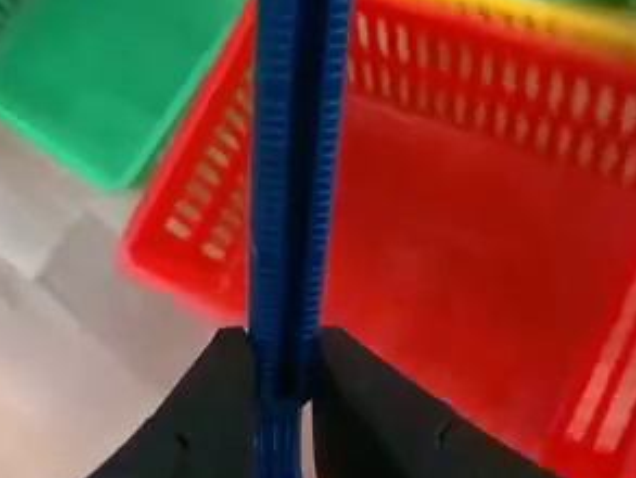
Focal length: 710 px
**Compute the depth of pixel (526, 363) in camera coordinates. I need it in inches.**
Around 9.4 inches.

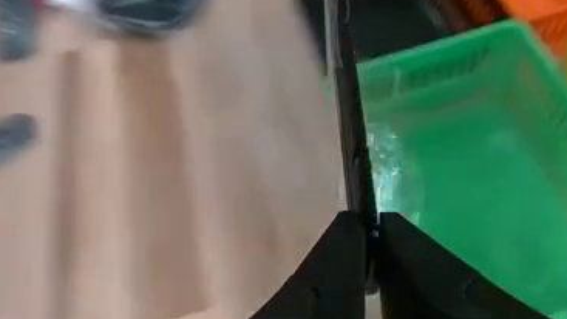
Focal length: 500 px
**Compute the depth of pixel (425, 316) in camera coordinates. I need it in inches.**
Around 2.6 inches.

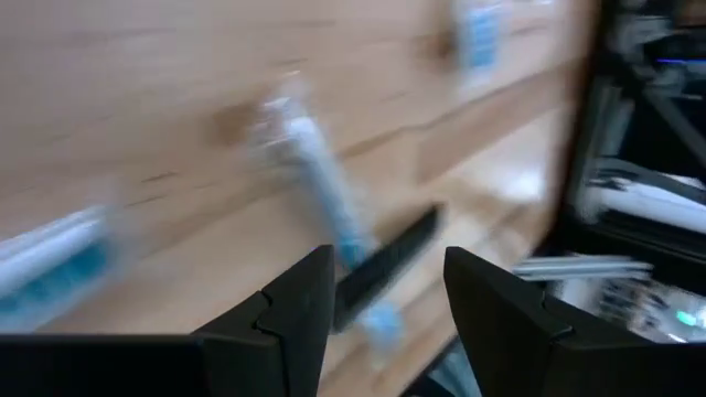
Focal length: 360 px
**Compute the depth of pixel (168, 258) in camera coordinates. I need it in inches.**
Around 4.9 inches.

